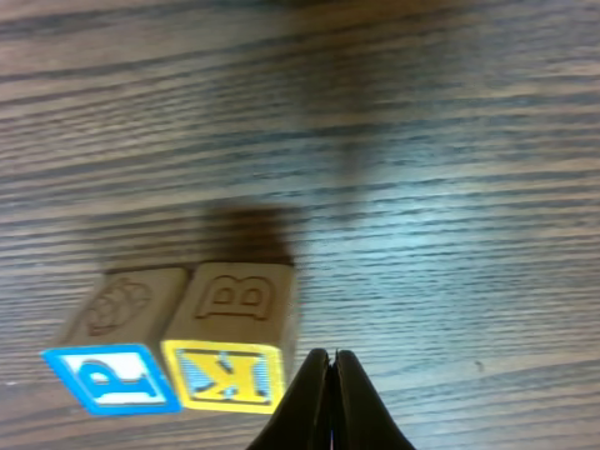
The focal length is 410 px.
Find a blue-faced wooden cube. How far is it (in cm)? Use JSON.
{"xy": [104, 360], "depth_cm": 10.5}
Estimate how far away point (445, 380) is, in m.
0.147
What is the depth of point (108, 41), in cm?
8.9
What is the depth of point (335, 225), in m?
0.112
